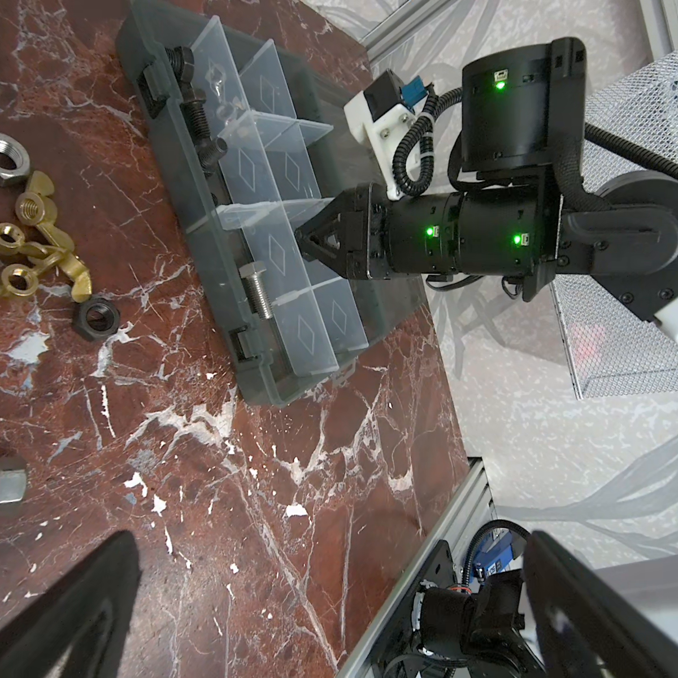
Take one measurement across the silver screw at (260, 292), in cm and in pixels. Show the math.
Physical size ≈ 5.0 cm
Edges: (250, 263), (269, 318)
Apparent size = sqrt((269 - 250)^2 + (318 - 263)^2) = 58 px
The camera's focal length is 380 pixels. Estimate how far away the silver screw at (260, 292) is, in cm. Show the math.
Distance from the camera = focal length * physical size / apparent size = 380 * 5.0 / 58 = 32.8 cm
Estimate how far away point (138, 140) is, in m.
0.298
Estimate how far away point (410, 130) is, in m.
0.281
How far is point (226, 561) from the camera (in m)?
0.294
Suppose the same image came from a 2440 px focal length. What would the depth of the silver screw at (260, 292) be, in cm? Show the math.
Distance from the camera = focal length * physical size / apparent size = 2440 * 5.0 / 58 = 210.3 cm
